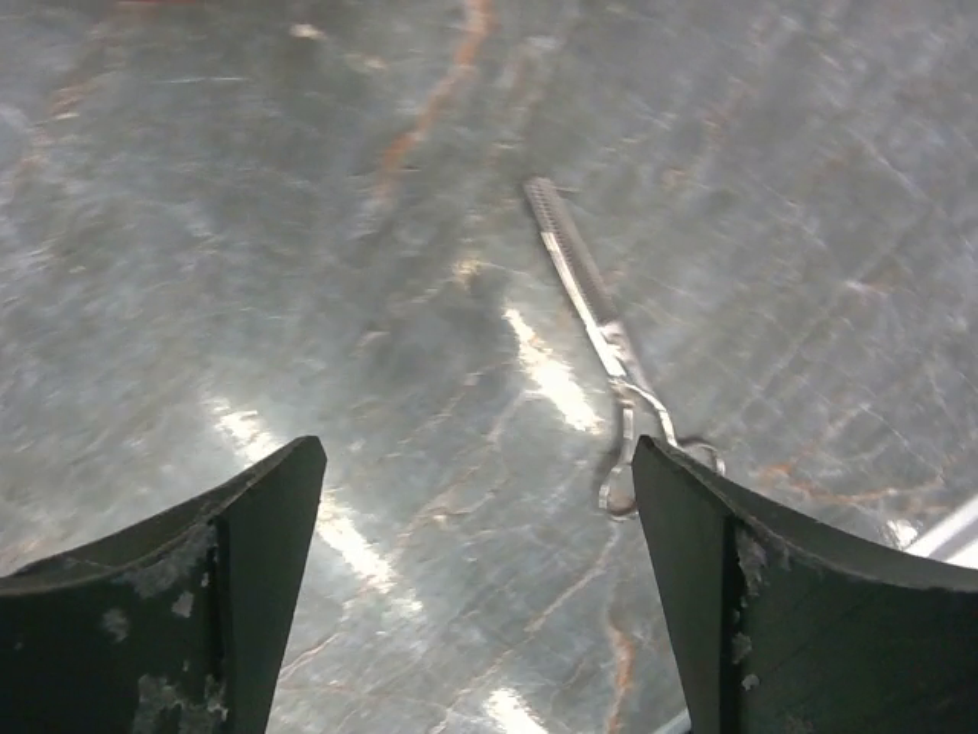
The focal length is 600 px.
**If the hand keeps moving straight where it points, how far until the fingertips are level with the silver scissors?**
10.0 centimetres forward.

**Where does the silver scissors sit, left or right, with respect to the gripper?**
For the silver scissors, it's right.

